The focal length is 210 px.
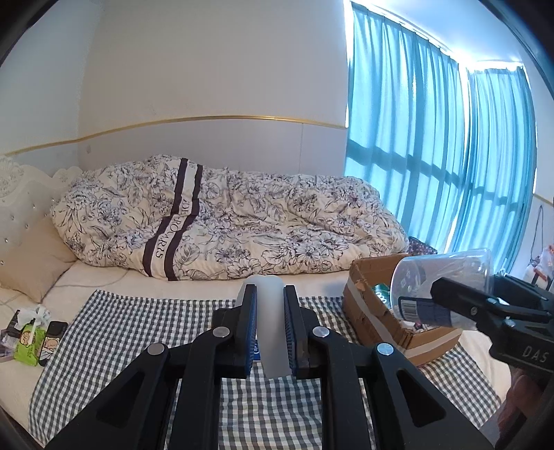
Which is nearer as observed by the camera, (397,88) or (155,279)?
(155,279)

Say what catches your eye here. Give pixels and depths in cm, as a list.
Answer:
- white frosted plastic bottle [268, 312]: 10.9 cm

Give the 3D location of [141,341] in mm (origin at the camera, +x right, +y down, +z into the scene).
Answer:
(-306, 250, 404)

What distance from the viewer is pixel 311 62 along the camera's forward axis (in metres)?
1.058

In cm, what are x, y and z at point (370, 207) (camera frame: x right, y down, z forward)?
(46.6, -13.6, 89.2)

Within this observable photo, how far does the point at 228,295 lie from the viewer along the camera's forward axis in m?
0.612

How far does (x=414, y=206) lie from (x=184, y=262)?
78.65 inches

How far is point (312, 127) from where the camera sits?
1.258 metres

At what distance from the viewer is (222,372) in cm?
6.7

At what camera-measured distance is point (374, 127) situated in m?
1.336

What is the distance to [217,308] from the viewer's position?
545 millimetres

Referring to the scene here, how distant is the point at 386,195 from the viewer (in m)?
1.567

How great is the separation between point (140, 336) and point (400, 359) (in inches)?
21.56

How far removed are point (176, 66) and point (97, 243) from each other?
122.2cm

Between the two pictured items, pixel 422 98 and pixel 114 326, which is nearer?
pixel 114 326

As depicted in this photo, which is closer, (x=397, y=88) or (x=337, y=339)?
(x=337, y=339)

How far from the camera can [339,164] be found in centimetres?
138.3

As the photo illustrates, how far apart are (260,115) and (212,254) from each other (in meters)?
0.992
